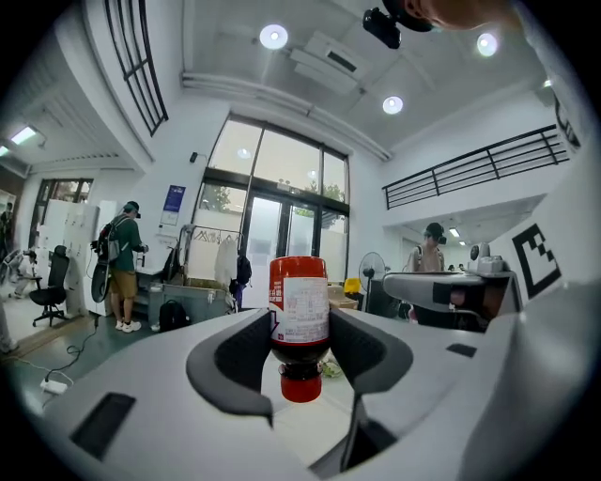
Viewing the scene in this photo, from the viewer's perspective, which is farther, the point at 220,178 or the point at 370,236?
the point at 370,236

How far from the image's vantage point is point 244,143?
270.4cm

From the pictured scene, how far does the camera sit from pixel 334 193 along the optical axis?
363.5 centimetres

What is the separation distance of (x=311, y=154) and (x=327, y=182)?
0.90 metres

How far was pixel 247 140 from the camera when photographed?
2.74 m

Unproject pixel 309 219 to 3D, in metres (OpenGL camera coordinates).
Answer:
(0.225, 0.472, -3.236)

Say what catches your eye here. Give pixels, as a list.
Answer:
- red cap (301, 386)
- bottle (300, 315)

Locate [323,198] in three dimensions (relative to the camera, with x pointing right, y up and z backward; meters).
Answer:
(0.583, 1.008, -3.371)

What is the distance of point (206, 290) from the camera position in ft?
5.29

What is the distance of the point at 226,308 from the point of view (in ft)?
5.98

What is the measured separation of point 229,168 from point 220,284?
219.9 cm

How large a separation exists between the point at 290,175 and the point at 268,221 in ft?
4.08

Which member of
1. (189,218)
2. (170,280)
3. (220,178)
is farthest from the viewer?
(220,178)

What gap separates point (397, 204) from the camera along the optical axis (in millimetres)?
3578

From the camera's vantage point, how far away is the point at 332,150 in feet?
12.61

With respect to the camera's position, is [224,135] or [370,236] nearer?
[224,135]

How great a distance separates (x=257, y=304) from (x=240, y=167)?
2.79 meters

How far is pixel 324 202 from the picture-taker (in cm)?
337.2
